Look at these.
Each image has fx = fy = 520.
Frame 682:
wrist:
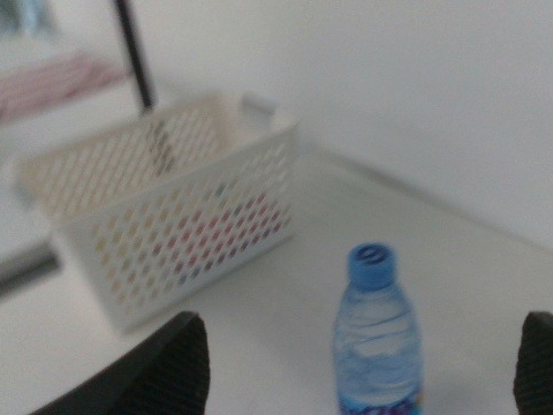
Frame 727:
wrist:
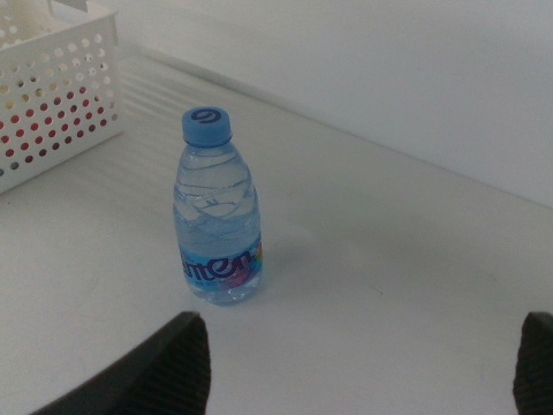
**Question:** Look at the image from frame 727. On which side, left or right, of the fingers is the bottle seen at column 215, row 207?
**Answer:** left

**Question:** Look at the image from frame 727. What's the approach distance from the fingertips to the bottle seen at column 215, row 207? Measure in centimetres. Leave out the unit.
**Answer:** 25.2

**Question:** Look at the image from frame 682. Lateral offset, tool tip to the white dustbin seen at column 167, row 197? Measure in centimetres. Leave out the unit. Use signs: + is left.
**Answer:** 16.9

